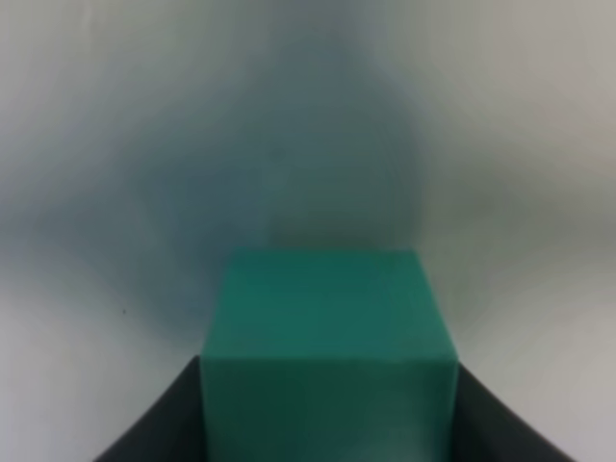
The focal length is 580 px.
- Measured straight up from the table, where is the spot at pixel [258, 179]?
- Its height is 0 cm.
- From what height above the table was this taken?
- The camera is at 13 cm.
